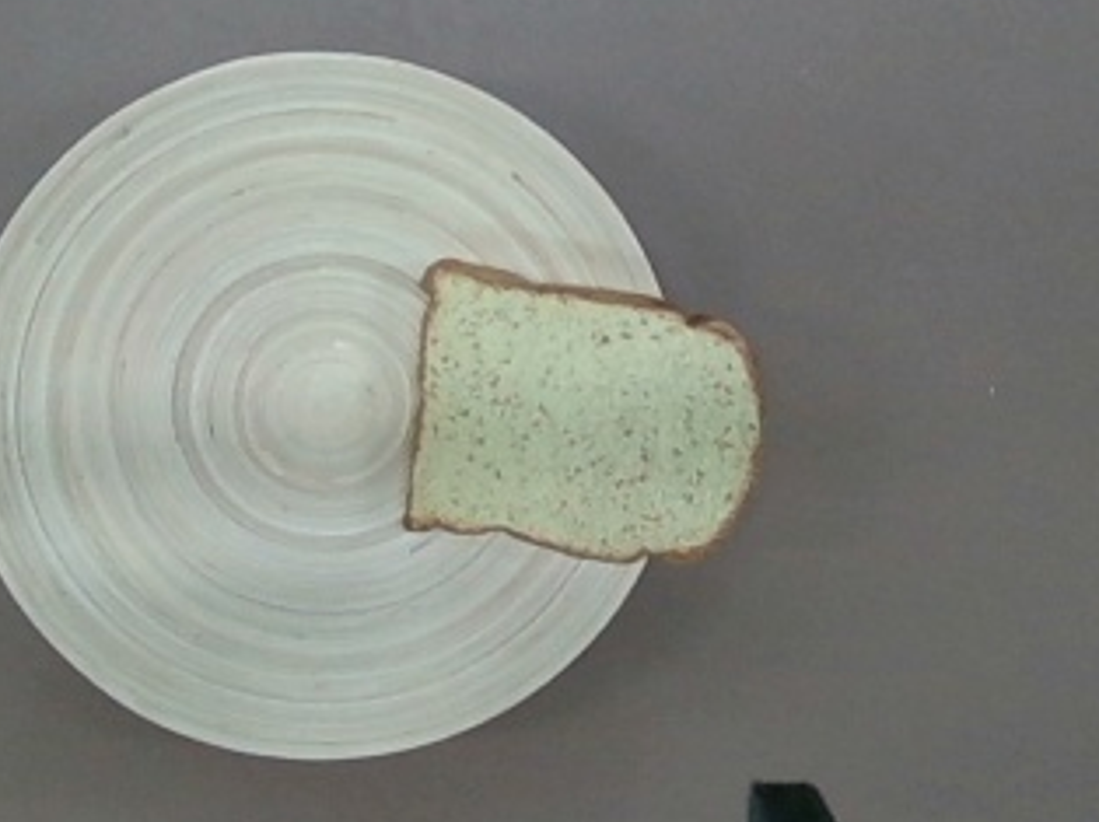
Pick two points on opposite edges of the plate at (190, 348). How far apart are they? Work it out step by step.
Real span ≈ 29.8 cm
Opposite edges: (280, 757), (323, 55)
Span in the image = √((323 - 280)² + (757 - 55)²) = 703 px
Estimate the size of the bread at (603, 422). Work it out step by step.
Real span ≈ 13.9 cm
Opposite edges: (420, 392), (758, 449)
Span in the image = √((758 - 420)² + (449 - 392)²) = 343 px
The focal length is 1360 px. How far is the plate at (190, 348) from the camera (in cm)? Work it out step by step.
Distance from the camera = focal length × real span / span in the image = 1360 × 29.8 / 703 = 57.7 cm
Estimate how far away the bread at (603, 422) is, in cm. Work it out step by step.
Distance from the camera = focal length × real span / span in the image = 1360 × 13.9 / 343 = 55.1 cm
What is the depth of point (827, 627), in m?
0.62
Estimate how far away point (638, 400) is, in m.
0.54
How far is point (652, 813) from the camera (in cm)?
62.8
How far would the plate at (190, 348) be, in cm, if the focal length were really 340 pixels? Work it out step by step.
Distance from the camera = focal length × real span / span in the image = 340 × 29.8 / 703 = 14.4 cm
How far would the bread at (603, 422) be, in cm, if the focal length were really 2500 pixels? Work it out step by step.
Distance from the camera = focal length × real span / span in the image = 2500 × 13.9 / 343 = 101.3 cm
